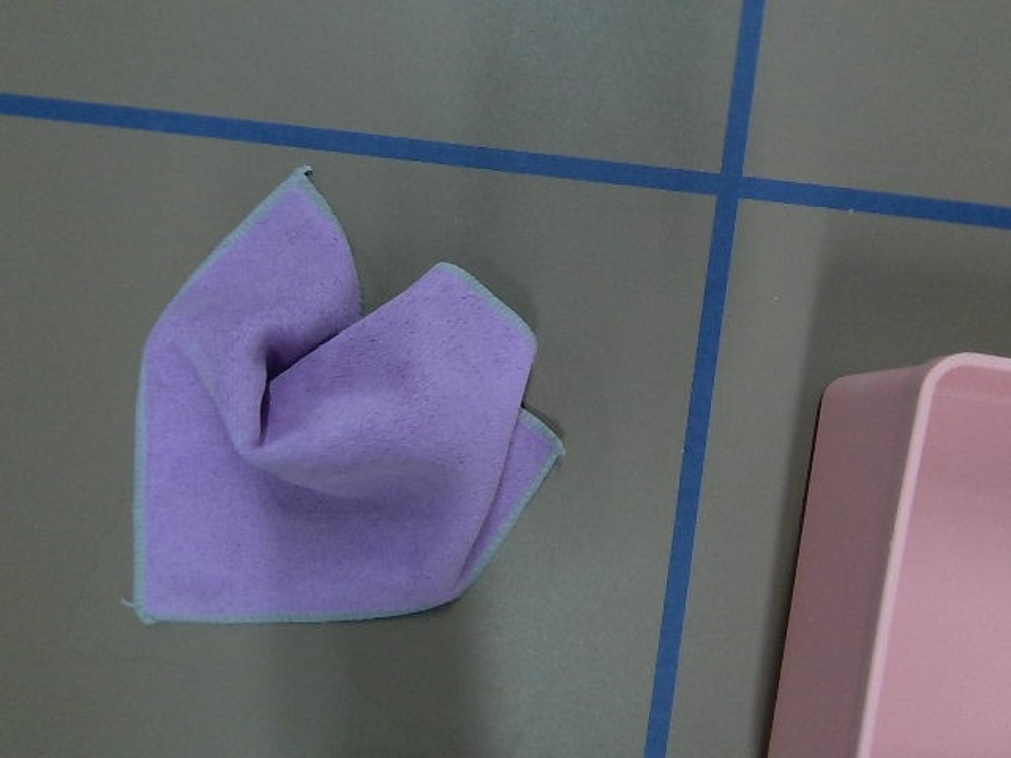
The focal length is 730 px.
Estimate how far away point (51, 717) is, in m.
0.35
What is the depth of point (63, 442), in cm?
34.8
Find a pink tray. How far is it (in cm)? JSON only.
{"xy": [918, 596], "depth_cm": 33.6}
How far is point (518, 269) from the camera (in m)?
0.34
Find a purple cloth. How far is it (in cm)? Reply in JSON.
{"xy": [338, 461], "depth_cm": 28.3}
